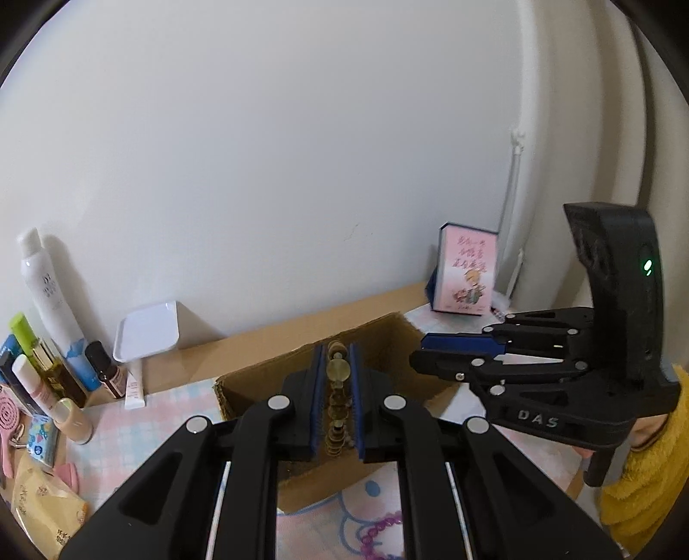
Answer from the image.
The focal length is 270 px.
Need to know the nearer one: the surface at (x=223, y=118) or the surface at (x=469, y=279).
The surface at (x=223, y=118)

What is the depth value of the surface at (x=187, y=489)?
Approx. 4.0 centimetres

nearer the camera? the surface at (x=255, y=269) or the surface at (x=299, y=360)
The surface at (x=299, y=360)

In this photo, does the surface at (x=311, y=232) lie less than 80 centimetres from the point the shot was taken from? (yes/no)
Yes

How far is it from the surface at (x=469, y=279) over to the surface at (x=311, y=232)?
Approx. 27.5 centimetres

Please compute the straight-line distance between the surface at (x=187, y=489) and the surface at (x=465, y=371).
Approx. 14.0 centimetres

For this image, determine the depth of the surface at (x=465, y=371).
Approx. 13.1 centimetres

